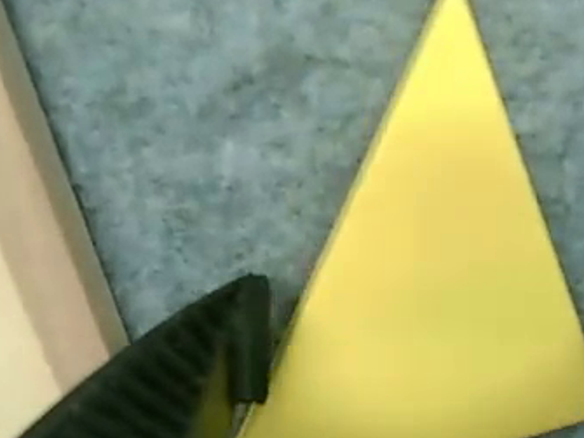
Along the viewing direction, how far away is the yellow wooden triangle at pixel column 433, row 253?
Options: 1.7 inches | 2.7 inches | 4.3 inches
Answer: 4.3 inches
Depth estimate for pixel column 370, row 369, please.
Options: 4.6 inches | 8.7 inches
Answer: 4.6 inches
Need depth of pixel column 415, row 142 from the camera.
Options: 4.1 inches | 7.7 inches
Answer: 4.1 inches
Does pixel column 544, row 306 lie beyond 10 inches of the camera?
Options: Yes | No
Answer: No
How far is pixel column 54, row 259 to the yellow wooden triangle at pixel column 433, row 253?
Options: 2.2 inches | 1.2 inches
Answer: 2.2 inches
